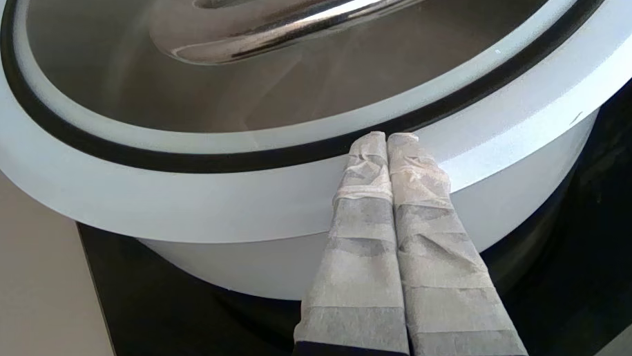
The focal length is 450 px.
Checking the surface at (112, 246) against the surface at (458, 144), the farther from the camera turns out to be the surface at (112, 246).
Checking the surface at (545, 79) against the surface at (25, 230), the farther from the camera turns out to be the surface at (25, 230).
Checking the surface at (118, 161) against the surface at (101, 312), the farther from the camera turns out to be the surface at (101, 312).
From the lens, the surface at (310, 189) is about 13.7 centimeters away.
Taking depth into account, the surface at (458, 144) and the surface at (101, 312) are 23.8 centimeters apart.
distance from the surface at (118, 161) to the surface at (310, 189) is roughly 6.8 centimeters
